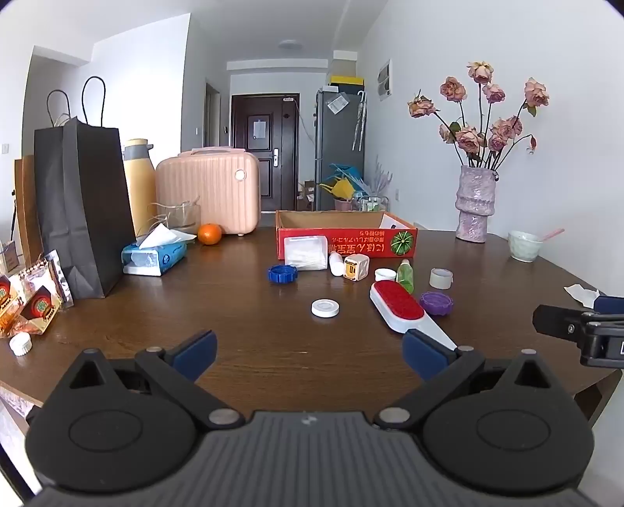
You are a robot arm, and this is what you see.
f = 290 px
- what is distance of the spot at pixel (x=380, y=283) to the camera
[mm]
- 456 mm or so.
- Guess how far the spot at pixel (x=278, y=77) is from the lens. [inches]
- 166.4 in or so.
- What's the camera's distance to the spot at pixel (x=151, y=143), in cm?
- Estimated at 254.3 cm.
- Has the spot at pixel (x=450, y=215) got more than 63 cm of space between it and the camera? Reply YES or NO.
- YES
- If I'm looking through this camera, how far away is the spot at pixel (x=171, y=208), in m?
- Somewhere near 0.692 m.
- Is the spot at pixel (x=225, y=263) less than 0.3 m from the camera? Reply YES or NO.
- NO
